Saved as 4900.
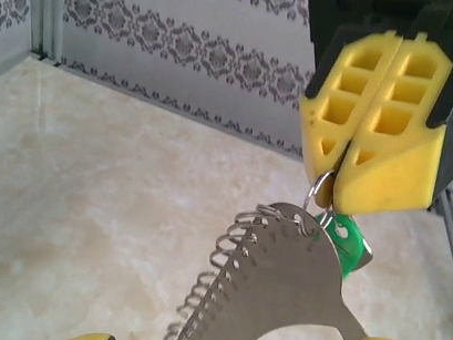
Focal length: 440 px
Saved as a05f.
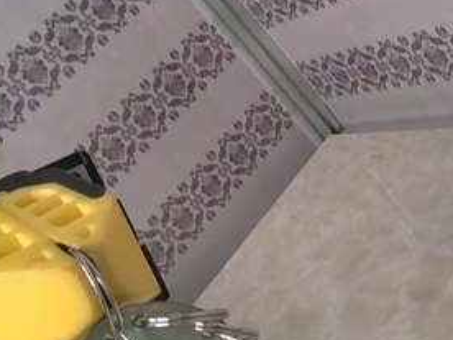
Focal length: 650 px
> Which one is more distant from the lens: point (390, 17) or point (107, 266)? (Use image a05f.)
Looking at point (390, 17) and point (107, 266), the one further back is point (390, 17).
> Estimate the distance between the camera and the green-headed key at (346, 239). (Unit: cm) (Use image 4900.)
The picture puts the green-headed key at (346, 239) at a depth of 15.1 centimetres.
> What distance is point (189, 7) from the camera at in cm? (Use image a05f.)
Along the camera's viewing axis, point (189, 7) is 87.9 centimetres out.
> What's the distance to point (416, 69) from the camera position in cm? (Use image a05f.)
The z-distance from the camera to point (416, 69) is 73.1 centimetres.
